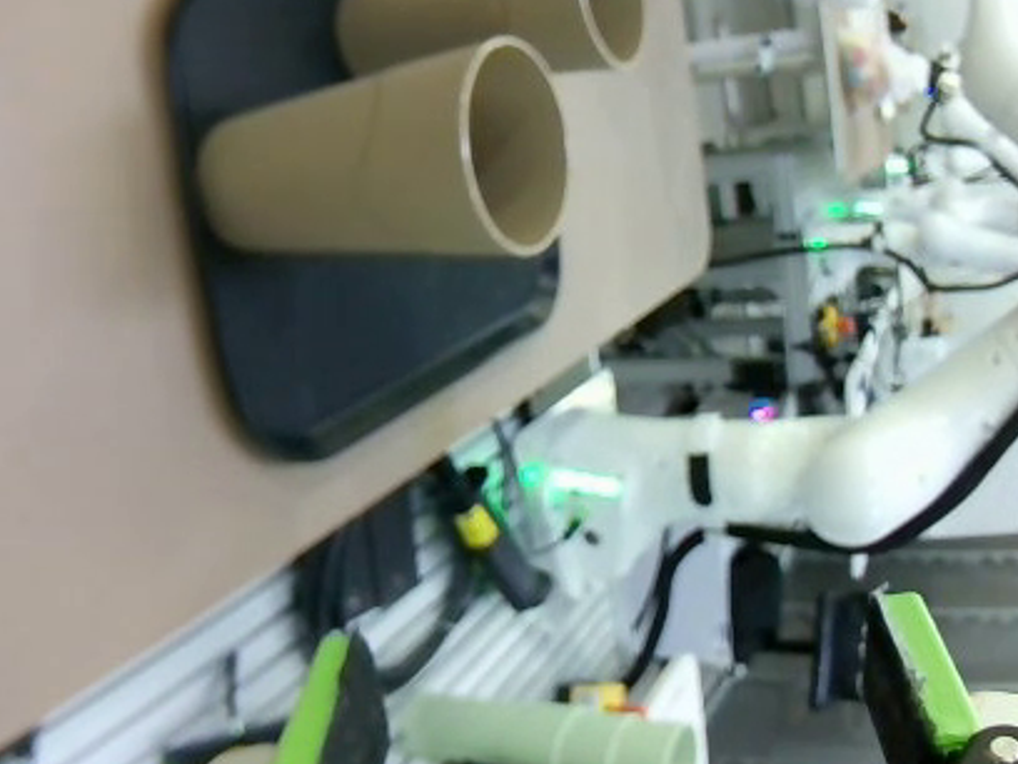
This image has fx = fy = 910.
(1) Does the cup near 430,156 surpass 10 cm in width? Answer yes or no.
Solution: No.
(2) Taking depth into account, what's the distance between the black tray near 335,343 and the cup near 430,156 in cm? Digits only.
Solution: 19.5
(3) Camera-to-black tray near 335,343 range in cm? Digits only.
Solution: 48.7
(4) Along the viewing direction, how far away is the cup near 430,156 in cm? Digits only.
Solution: 32.3
